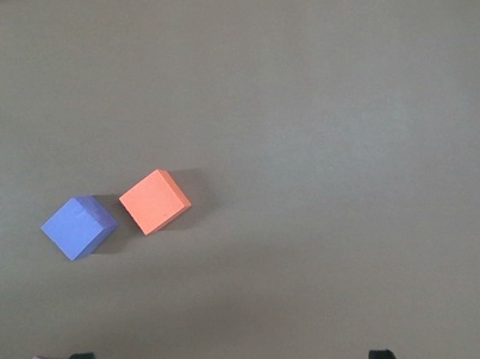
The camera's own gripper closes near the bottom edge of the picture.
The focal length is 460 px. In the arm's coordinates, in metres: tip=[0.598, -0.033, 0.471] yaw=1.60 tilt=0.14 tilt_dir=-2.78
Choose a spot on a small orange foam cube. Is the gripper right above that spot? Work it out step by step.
Small orange foam cube: at (155, 200)
Going straight down, the gripper lands at: (270, 236)
Offset right in the image ≈ -0.142 m
Offset up in the image ≈ 0.053 m
Image right, in the arm's axes = (cos(yaw), sin(yaw)) = (cos(1.60), sin(1.60)) = (-0.029, 1.000)
Image up, in the arm's axes = (-sin(yaw), cos(yaw)) = (-1.000, -0.029)
Move = offset right × image right + offset up × image up = -0.142 × (-0.029, 1.000) + 0.053 × (-1.000, -0.029) = (-0.049, -0.144) m
Goal = tip + move = (0.598, -0.033) + (-0.049, -0.144) = (0.549, -0.177) m
Length of the move = √((-0.049)² + (-0.144)²) = 0.152 m
Lined up (within 0.02 m)? 0.152 ≥ 0.02, so no
